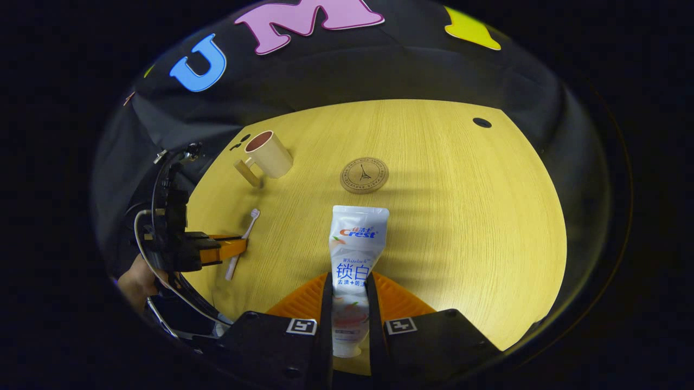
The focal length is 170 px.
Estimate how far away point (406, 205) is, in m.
0.270
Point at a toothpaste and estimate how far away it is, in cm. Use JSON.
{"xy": [358, 229], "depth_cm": 13.8}
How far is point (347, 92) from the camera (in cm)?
47.7
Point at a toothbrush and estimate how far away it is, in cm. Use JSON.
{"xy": [256, 212], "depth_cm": 33.5}
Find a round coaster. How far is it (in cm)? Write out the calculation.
Location: (365, 172)
Edge pixels: (340, 175), (387, 175)
Size in the image = 387 - 340 = 47 px
Actual size ≈ 9.1 cm
Distance = focal length * actual size / size in the image = 170 * 9.1 / 47 = 32.9 cm
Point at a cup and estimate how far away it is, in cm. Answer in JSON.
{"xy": [266, 150], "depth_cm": 32.6}
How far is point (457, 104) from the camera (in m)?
0.399
